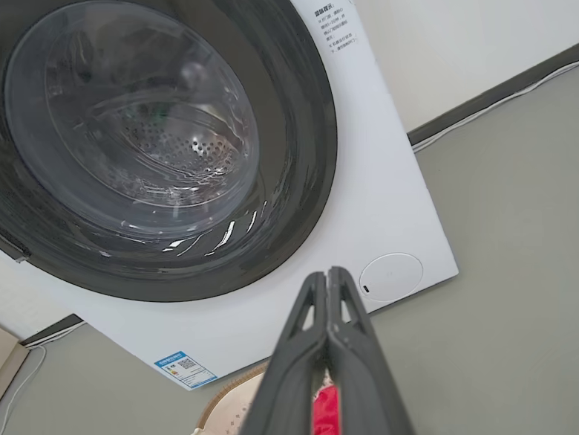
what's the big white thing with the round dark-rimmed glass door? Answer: A front-loading washing machine
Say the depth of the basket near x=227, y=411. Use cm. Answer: 56.6 centimeters
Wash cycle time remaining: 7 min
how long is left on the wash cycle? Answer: 7 min
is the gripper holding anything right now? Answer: No, nothing visible in it
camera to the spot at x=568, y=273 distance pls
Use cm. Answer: 53.8 centimeters
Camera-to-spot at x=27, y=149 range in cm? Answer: 49.9 centimeters
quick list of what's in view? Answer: A front-loading washer, a basket with something red in it, white cables, a grey floor, a white wall with a dark baseboard, and the gripper.
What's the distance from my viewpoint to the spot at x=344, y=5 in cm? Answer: 39.7 centimeters
